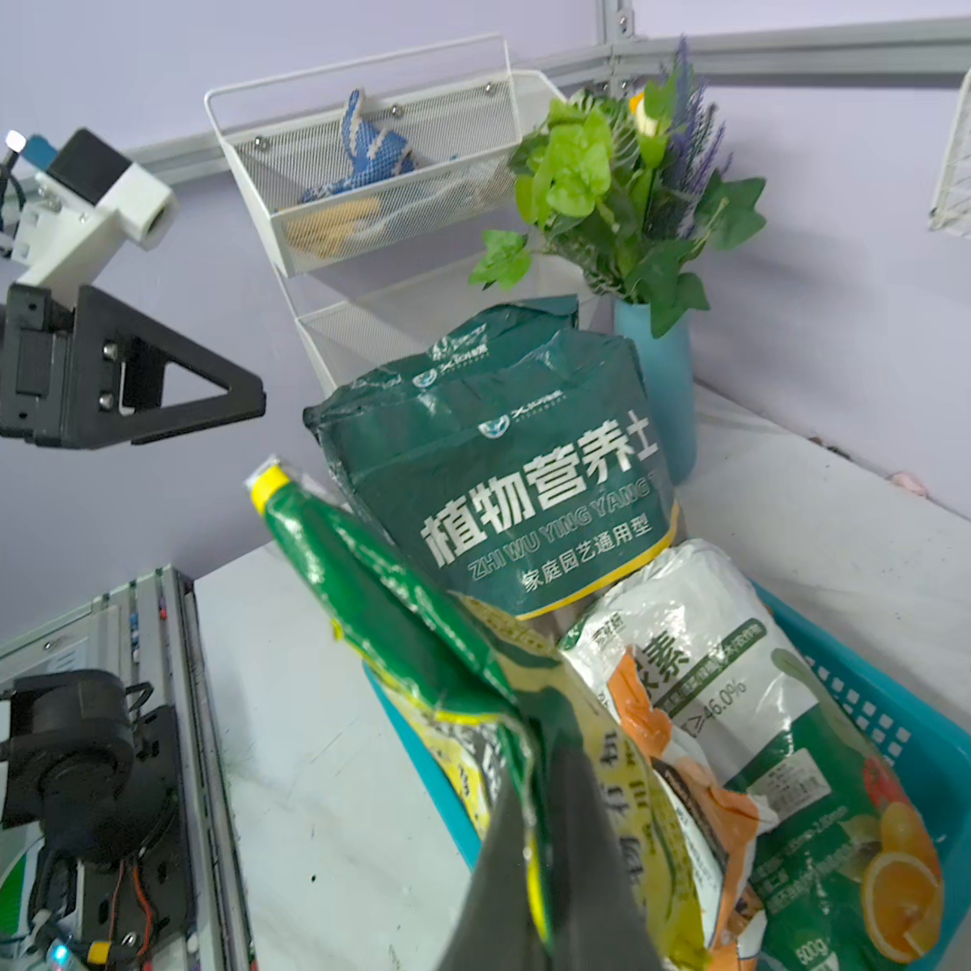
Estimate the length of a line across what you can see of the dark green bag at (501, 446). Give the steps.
Actual size ≈ 22.1 cm
Endpoints: (444, 338), (582, 597)
Apparent size = √((582 - 444)² + (597 - 338)²) = 293 px
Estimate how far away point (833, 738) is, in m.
0.274
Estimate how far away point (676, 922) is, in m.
0.097
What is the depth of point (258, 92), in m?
0.521
